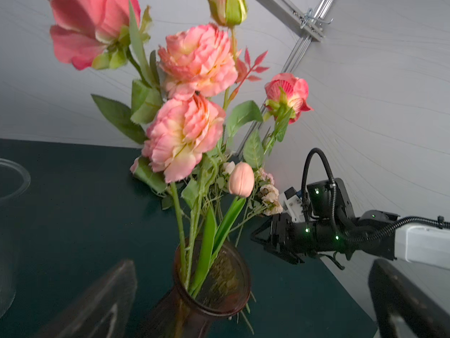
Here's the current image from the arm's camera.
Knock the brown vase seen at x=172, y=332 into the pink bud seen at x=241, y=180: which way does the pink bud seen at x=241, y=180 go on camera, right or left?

Right.

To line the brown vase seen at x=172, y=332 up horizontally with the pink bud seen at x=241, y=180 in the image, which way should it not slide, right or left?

Left.

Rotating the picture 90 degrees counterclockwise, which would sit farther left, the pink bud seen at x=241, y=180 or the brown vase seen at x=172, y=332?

The pink bud.

